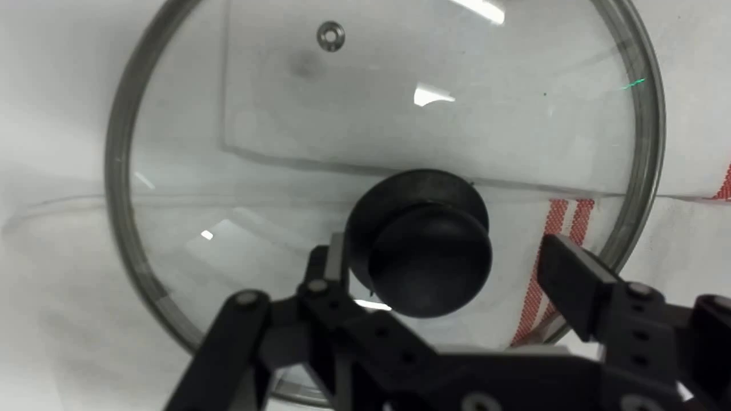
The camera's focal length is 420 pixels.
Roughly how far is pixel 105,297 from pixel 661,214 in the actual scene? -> 295 mm.
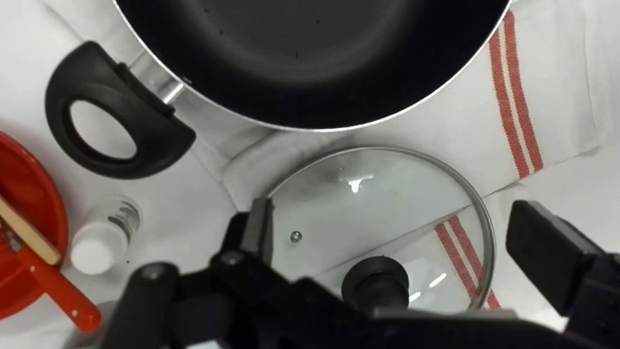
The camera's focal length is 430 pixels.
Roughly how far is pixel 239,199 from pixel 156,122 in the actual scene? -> 140 mm.
